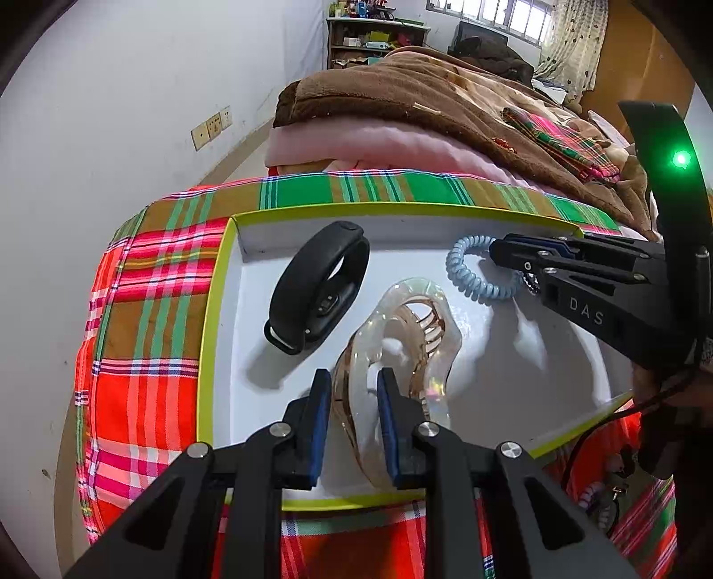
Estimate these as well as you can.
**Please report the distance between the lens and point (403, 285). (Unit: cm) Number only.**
12.2

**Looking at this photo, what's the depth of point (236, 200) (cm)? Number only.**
19.4

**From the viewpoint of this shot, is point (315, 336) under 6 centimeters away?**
No

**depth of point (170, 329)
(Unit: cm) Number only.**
13.8

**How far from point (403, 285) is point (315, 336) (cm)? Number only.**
5.0

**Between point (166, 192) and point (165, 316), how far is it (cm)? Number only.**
86.7

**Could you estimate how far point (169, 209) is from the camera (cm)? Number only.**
19.0

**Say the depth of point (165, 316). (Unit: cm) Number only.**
14.2

